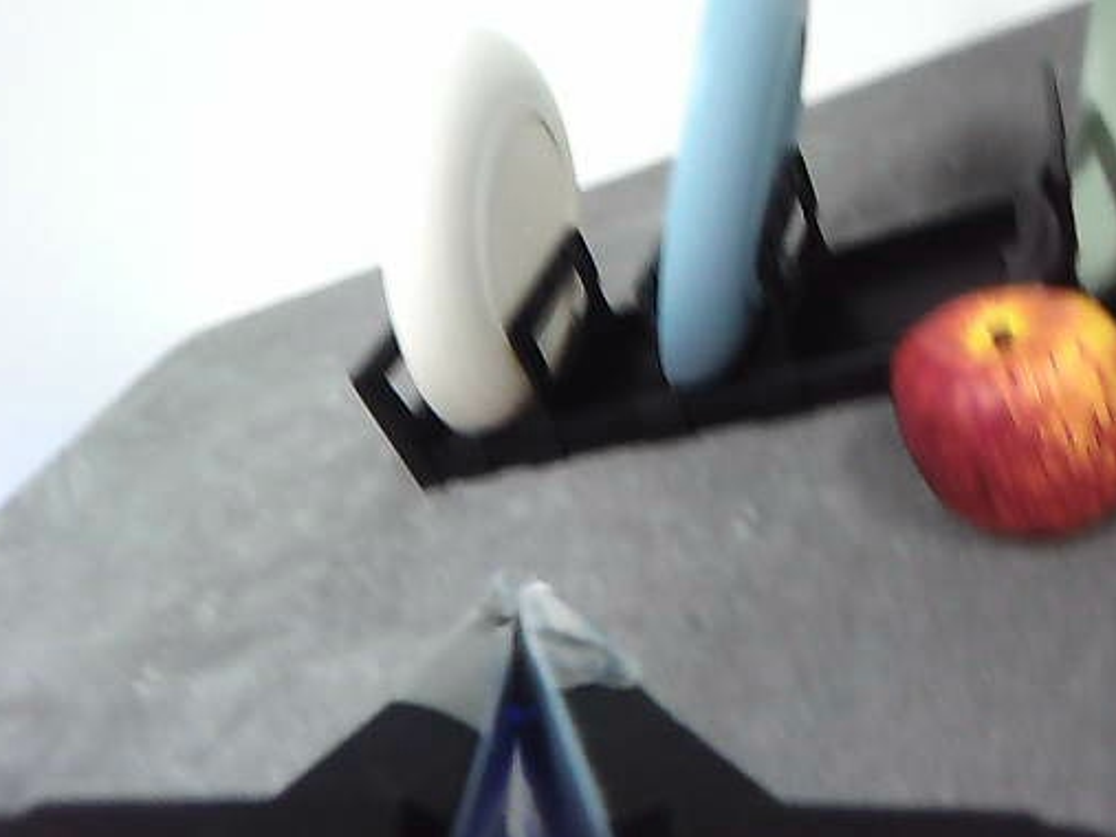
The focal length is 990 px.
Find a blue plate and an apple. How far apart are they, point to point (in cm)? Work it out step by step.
Blue plate: pixel (745, 111), depth ~ 35.0 cm
Apple: pixel (1022, 408), depth ~ 28.6 cm
Gap across the image ~ 12.4 cm
Depth gap = 35.0 - 28.6 = 6.4 cm
Straight-line distance = sqrt(gap across the image**2 + depth gap**2) = sqrt(12.4**2 + 6.4**2) = 14.0 cm
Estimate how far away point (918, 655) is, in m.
0.302
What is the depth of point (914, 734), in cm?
28.1
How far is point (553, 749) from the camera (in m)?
0.096
